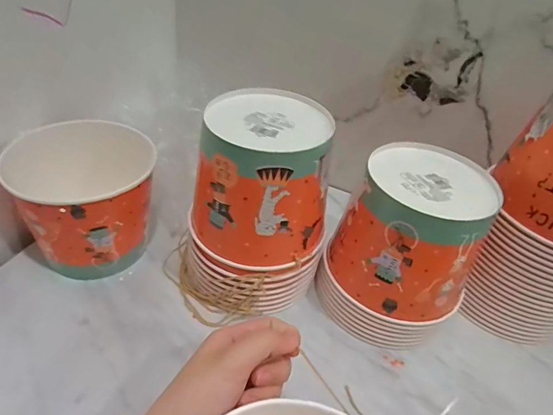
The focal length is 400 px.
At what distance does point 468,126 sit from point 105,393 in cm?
53.5

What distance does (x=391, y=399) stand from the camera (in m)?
0.419

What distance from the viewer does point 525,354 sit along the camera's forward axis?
0.475 m

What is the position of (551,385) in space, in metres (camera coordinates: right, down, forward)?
(0.293, 0.190, 0.448)

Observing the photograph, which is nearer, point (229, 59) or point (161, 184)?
point (161, 184)

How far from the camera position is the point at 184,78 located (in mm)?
669

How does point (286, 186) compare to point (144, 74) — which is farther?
point (144, 74)

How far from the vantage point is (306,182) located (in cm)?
38.5

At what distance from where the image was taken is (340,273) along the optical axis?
456 millimetres

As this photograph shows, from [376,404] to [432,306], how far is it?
114 millimetres

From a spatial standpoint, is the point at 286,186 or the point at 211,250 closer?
the point at 286,186

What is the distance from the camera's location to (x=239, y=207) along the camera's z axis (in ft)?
1.265

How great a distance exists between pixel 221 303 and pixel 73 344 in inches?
6.42

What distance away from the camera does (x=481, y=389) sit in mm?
433

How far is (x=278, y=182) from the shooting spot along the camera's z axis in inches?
14.54

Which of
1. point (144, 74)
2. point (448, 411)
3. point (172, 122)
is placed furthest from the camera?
point (144, 74)

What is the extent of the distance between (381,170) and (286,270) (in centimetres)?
14.4

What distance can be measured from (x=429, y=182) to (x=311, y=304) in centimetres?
20.1

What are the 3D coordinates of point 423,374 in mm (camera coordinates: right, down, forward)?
(157, 179, 440)

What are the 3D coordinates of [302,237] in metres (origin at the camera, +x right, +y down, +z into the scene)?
(0.027, 0.031, 0.424)

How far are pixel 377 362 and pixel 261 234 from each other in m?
0.196

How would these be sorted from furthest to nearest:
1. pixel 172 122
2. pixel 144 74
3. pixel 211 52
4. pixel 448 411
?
pixel 211 52, pixel 144 74, pixel 172 122, pixel 448 411

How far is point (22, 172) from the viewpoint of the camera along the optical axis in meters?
0.441
